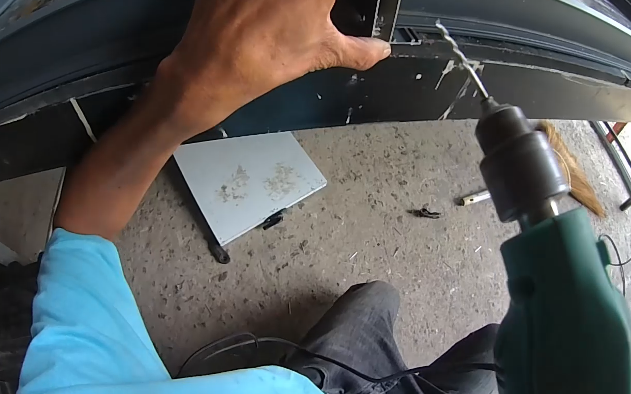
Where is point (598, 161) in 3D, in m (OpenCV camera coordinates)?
(1.536, -0.183, 1.191)

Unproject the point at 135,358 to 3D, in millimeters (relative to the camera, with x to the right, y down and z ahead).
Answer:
(-132, 121, 184)

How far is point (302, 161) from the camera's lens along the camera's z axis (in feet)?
3.344

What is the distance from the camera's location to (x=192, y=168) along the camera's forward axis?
3.157ft

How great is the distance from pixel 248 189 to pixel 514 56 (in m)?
0.842

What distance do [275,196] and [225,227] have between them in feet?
0.589

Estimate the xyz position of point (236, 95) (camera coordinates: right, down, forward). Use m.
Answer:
(-0.039, -0.050, 0.148)

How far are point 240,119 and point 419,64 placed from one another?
14.5 centimetres

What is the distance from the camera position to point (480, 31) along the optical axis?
0.208m

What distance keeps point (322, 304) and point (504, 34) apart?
0.780 metres

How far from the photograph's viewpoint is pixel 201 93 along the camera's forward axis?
142 mm

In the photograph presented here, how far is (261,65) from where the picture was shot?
140 mm

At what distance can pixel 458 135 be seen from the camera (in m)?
1.163

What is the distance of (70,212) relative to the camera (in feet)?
0.665

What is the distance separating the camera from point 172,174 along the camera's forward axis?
1.009 metres

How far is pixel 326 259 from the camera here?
3.001 ft

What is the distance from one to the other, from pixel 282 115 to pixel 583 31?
367 mm
